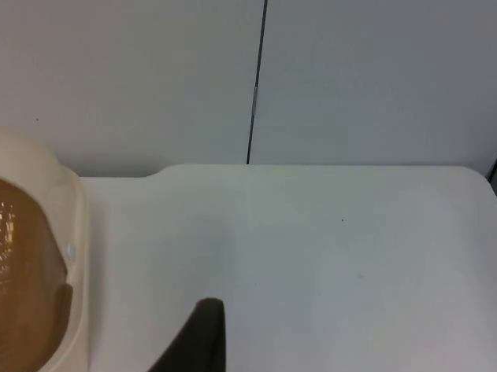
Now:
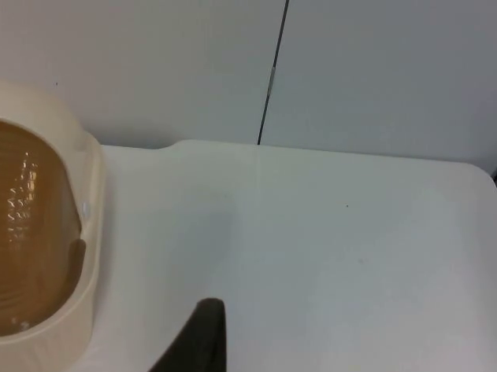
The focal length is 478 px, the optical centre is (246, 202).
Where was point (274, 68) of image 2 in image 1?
[256, 87]
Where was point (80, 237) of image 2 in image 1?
[66, 281]
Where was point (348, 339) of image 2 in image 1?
[354, 360]
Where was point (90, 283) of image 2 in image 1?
[79, 330]
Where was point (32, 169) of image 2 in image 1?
[9, 220]
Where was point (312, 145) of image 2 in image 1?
[302, 160]
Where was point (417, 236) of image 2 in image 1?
[416, 245]
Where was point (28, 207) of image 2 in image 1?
[7, 259]
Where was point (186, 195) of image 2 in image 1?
[177, 222]
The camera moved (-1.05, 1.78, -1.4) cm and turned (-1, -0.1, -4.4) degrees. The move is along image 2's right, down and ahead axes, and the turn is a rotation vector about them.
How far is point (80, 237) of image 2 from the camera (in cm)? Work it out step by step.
Same point in image 1: (66, 281)
Lens distortion: small
Without the rotation = (66, 281) rotated by (1, 0.1, 4.4) degrees = (62, 258)
Disparity in y = 258 - 237 = 21 px
Pixels from centre = 258 - 202 = 56 px
Depth = (focal length × move down - pixels from centre × move ahead) / disparity = (478 × 1.78 - 56 × (-1.4)) / 21 = (850.84 - (-78.4)) / 21 = 929.24 / 21 = 44.2 cm
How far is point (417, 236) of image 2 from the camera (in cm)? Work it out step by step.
Same point in image 1: (416, 245)
Lens distortion: small
Without the rotation = (416, 245) rotated by (1, 0.1, 4.4) degrees = (413, 250)
Disparity in y = 250 - 236 = 14 px
Pixels from centre = 250 - 202 = 48 px
Depth = (focal length × move down - pixels from centre × move ahead) / disparity = (478 × 1.78 - 48 × (-1.4)) / 14 = (850.84 - (-67.2)) / 14 = 918.04 / 14 = 65.6 cm
